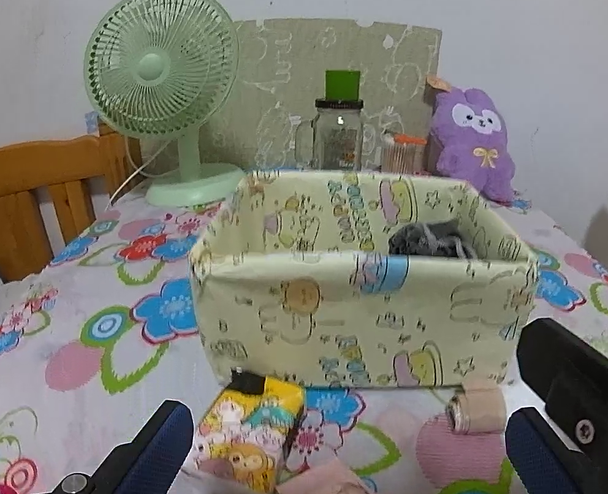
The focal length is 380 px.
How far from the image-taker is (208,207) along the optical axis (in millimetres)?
527

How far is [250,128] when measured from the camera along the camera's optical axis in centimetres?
66.8

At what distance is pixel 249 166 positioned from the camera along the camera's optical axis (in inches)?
27.59

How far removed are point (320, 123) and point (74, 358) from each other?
17.19 inches

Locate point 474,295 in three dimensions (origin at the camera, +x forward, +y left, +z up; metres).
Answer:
(0.184, -0.090, -0.024)

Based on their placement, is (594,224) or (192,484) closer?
(192,484)

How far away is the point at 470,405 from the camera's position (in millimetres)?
192

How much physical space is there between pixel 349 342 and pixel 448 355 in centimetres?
6.2

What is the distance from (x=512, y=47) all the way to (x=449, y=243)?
56.4 centimetres

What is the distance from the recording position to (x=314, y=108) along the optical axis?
651 mm

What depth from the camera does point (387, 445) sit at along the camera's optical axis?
189mm

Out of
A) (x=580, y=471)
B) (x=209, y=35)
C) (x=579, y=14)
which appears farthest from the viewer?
(x=579, y=14)

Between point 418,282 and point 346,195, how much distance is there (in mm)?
150

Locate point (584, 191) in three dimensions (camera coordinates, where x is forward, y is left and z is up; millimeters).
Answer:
(678, -624, 150)

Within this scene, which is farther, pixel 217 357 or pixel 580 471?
pixel 217 357

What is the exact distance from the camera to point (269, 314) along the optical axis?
197 millimetres

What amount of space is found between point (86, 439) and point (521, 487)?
26.6cm

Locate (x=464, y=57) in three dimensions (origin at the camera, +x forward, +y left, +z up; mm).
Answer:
(588, -279, 360)

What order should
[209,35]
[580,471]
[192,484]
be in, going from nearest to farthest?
[580,471], [192,484], [209,35]

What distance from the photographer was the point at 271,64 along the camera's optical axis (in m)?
0.615

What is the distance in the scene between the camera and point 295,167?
2.294ft

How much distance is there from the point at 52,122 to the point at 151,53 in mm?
423

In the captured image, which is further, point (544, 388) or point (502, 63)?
point (502, 63)
